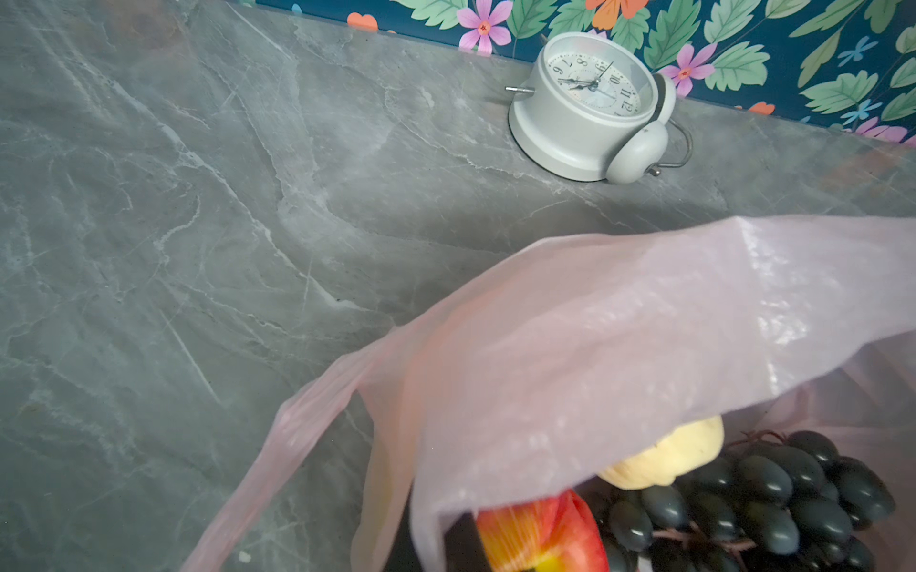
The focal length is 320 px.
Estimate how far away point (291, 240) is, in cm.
21.5
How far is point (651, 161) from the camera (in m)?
0.249
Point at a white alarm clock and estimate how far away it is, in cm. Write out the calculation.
Pixel: (589, 110)
Edge pixels: (562, 176), (639, 60)
Span in pixels = √((639 − 562)² + (176 − 60)²) = 139 px
Real span ≈ 11.3 cm
Distance = focal length × real span ÷ span in pixels = 320 × 11.3 ÷ 139 = 26.0 cm
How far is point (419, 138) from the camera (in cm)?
27.2
